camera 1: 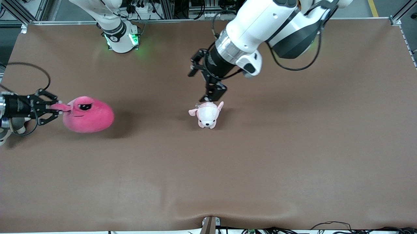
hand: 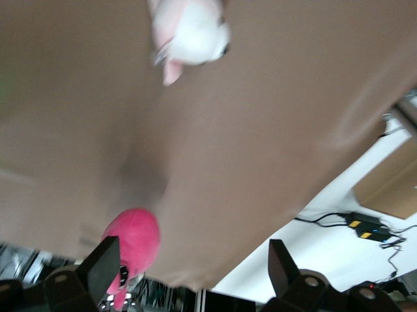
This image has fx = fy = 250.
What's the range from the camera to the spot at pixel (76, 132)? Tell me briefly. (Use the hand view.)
Depth: 26.6 inches.
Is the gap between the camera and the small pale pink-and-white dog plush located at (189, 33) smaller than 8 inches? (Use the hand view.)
No.
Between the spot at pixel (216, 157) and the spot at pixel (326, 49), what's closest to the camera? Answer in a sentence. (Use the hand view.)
That's the spot at pixel (326, 49).
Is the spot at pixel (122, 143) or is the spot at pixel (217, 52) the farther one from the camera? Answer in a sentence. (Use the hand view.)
The spot at pixel (122, 143) is more distant.
